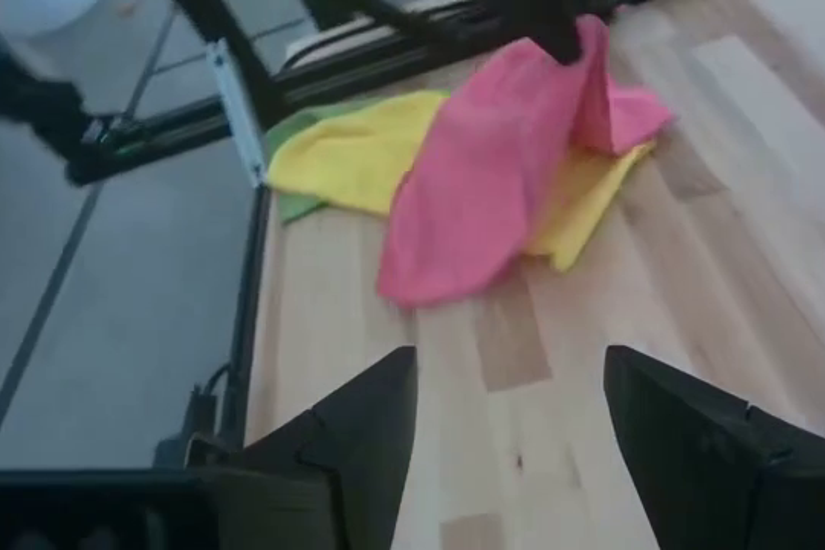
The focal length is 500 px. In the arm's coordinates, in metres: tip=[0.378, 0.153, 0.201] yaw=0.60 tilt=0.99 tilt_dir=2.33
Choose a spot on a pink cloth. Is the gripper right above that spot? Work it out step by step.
Pink cloth: at (485, 155)
Spot straight below the gripper: (569, 522)
Error right in the picture: about -0.036 m
Error up in the picture: about 0.267 m
Picture right, in the arm's axes = (cos(yaw), sin(yaw)) = (cos(0.60), sin(0.60)) = (0.825, 0.565)
Picture up, in the arm's axes = (-sin(yaw), cos(yaw)) = (-0.565, 0.825)
Move = error right * picture right + error up * picture up = -0.036 * (0.825, 0.565) + 0.267 * (-0.565, 0.825) = (-0.181, 0.200) m
New position = tip + move = (0.378, 0.153) + (-0.181, 0.200) = (0.197, 0.353) m
Distance to move = sqrt((-0.181)^2 + 0.200^2) = 0.270 m
Lined up (within 0.02 m)? 0.270 >= 0.02, so no
